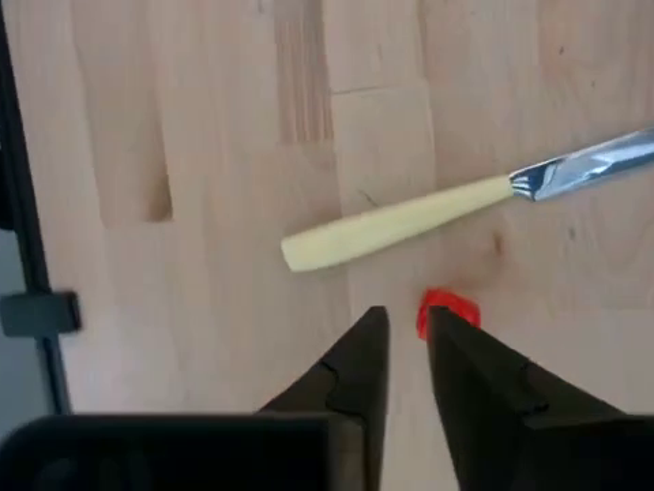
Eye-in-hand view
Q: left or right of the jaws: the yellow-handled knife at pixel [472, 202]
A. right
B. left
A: A
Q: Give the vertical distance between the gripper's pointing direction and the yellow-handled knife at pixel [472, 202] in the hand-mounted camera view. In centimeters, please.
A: 0.6cm up
